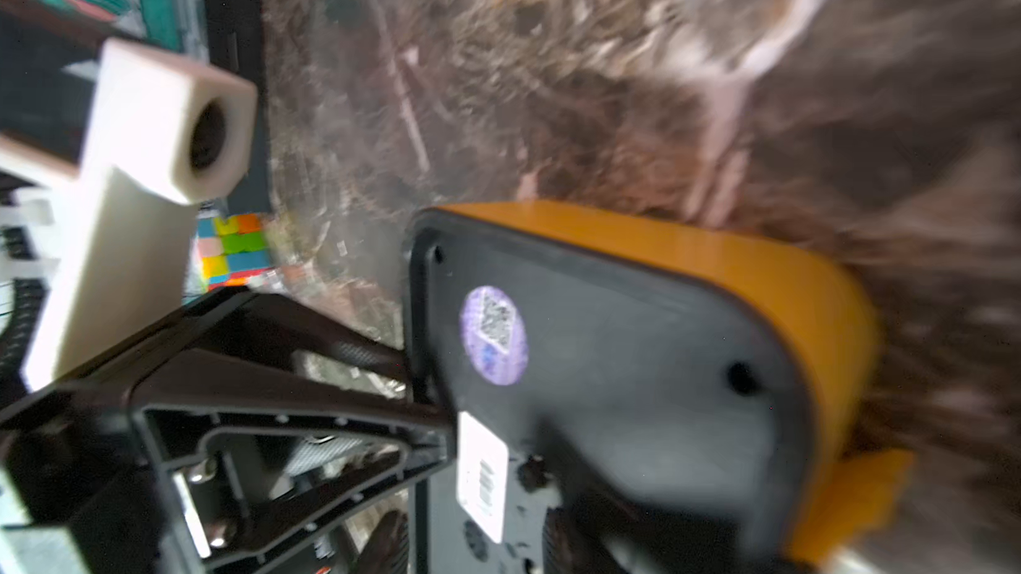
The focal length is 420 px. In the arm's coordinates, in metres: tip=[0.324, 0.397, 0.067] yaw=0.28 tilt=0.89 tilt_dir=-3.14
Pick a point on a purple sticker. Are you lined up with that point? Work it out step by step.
Purple sticker: at (491, 322)
Spot straight below the gripper: (521, 496)
Offset right in the picture: about -0.009 m
Offset up in the picture: about 0.041 m
Picture right, in the arm's axes = (cos(yaw), sin(yaw)) = (cos(0.28), sin(0.28)) = (0.961, 0.276)
Picture up, in the arm's axes = (-sin(yaw), cos(yaw)) = (-0.276, 0.961)
Move = offset right * picture right + offset up * picture up = -0.009 * (0.961, 0.276) + 0.041 * (-0.276, 0.961) = (-0.020, 0.037) m
Target = tip + move = (0.324, 0.397) + (-0.020, 0.037) = (0.304, 0.434) m
Distance to move = sqrt((-0.020)^2 + 0.037^2) = 0.042 m
Lined up (within 0.02 m)? 0.042 >= 0.02, so no
